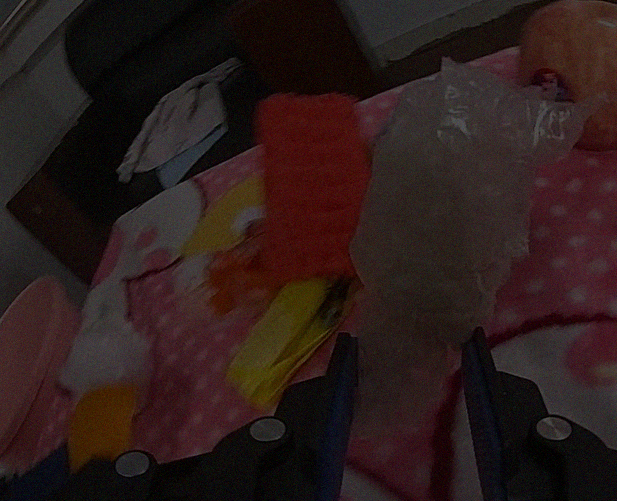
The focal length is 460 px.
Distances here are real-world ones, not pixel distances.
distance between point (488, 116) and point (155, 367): 28 cm
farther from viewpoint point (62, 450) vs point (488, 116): point (62, 450)
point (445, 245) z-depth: 9 cm
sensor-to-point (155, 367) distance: 30 cm
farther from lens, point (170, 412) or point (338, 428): point (170, 412)
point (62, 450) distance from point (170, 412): 8 cm
